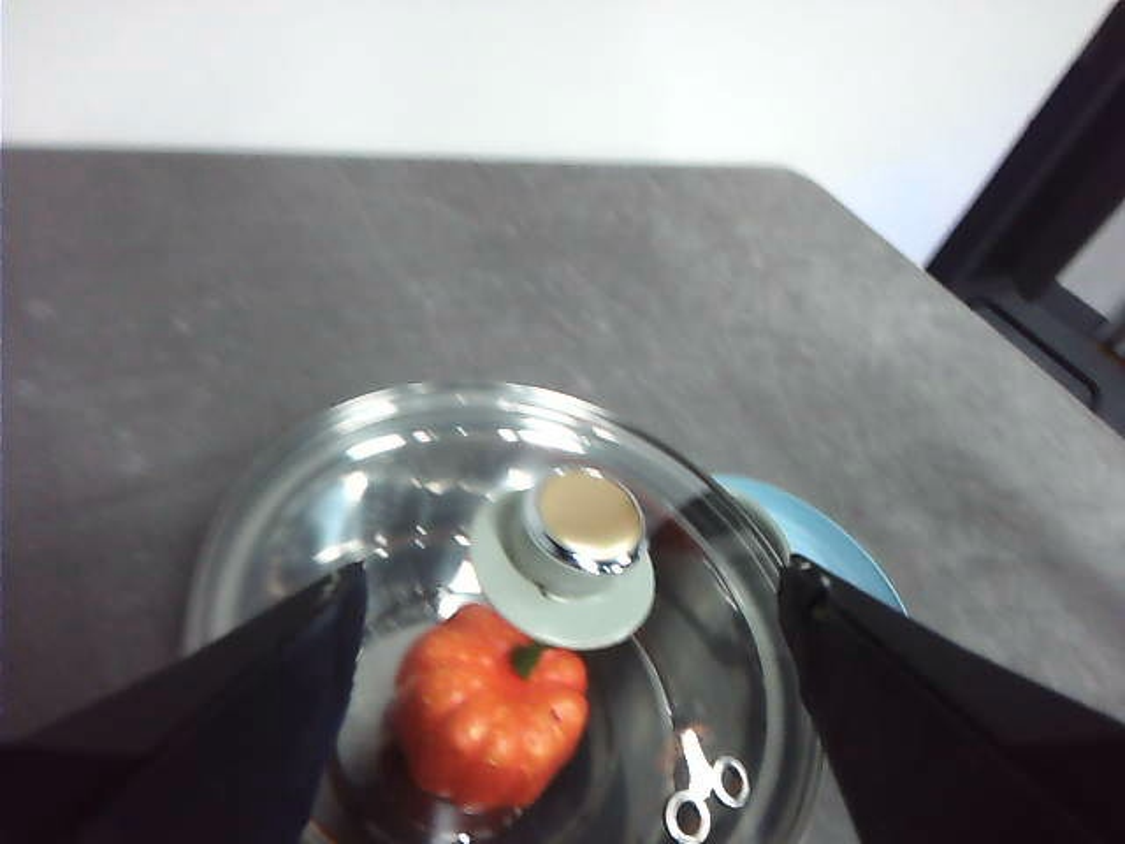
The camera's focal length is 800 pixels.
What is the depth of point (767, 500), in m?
0.585
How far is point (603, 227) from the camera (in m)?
0.842
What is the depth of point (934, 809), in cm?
8.9
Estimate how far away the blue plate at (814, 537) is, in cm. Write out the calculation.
True size ~ 14.5 cm
Edges: (721, 475), (895, 591)
Size in pixels = sqrt((895 - 721)**2 + (591 - 475)**2) = 209 px
Depth = focal length * true size / size in pixels = 800 * 14.5 / 209 = 55.5 cm
